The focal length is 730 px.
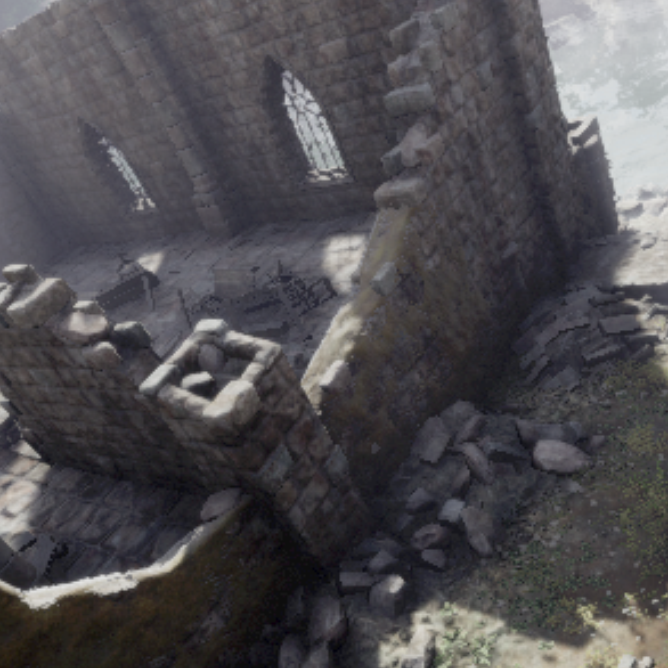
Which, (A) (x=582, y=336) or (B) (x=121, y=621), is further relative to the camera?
(A) (x=582, y=336)

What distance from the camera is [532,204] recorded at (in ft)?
52.3

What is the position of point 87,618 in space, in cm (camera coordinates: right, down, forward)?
(-278, 327, 813)

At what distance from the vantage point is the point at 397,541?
11.1 metres

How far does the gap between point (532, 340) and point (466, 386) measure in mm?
2083

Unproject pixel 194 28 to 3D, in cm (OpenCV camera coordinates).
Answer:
(-325, -719, 1923)

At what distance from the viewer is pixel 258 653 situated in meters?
9.82

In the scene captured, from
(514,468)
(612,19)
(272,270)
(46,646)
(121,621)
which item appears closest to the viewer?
(46,646)

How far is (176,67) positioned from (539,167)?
10.1m

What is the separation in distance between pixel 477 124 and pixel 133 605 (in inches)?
412

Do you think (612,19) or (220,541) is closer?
(220,541)

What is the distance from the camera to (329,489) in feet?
34.9

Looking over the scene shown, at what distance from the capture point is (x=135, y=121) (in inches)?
894

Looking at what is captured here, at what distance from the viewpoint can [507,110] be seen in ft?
49.2

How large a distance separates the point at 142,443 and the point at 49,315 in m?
2.46

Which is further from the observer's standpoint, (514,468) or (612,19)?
(612,19)

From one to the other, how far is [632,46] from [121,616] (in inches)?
1428

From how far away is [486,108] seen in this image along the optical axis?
47.5ft

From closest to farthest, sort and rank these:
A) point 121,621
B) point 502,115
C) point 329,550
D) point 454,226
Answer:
point 121,621
point 329,550
point 454,226
point 502,115

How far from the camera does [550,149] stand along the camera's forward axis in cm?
1584

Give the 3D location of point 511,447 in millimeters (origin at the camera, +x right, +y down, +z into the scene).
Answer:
(3050, 1971, 12049)

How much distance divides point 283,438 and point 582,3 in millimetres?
37264

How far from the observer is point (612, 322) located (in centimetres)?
1426
